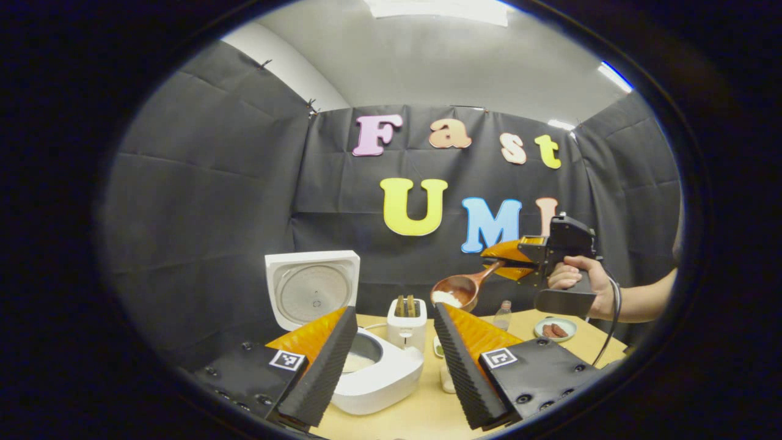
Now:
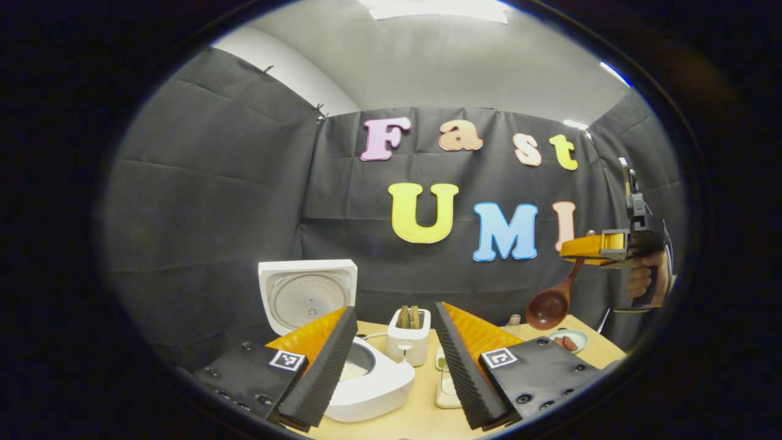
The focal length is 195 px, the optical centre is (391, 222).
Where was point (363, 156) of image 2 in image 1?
[355, 152]
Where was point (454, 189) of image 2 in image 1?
[444, 185]
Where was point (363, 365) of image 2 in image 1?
[369, 355]
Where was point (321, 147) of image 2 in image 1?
[312, 142]
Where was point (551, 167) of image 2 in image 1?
[535, 166]
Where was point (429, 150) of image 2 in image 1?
[420, 146]
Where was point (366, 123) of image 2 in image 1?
[359, 120]
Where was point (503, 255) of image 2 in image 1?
[489, 247]
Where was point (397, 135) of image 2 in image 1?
[389, 132]
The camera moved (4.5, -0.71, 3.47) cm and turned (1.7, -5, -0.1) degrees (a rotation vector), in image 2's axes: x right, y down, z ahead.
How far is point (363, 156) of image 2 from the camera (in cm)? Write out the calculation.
Same point in image 1: (355, 152)
Lens distortion: too large to triangulate
Estimated depth ≈ 109.1 cm
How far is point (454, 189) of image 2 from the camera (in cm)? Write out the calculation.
Same point in image 1: (444, 185)
Lens distortion: small
With the camera's turn undone = (444, 185) rotated by (-1.7, 5, 0.1) degrees = (462, 190)
Disparity in x = 462 − 454 = 8 px, too small to triangulate
Estimated depth ≈ 95.7 cm
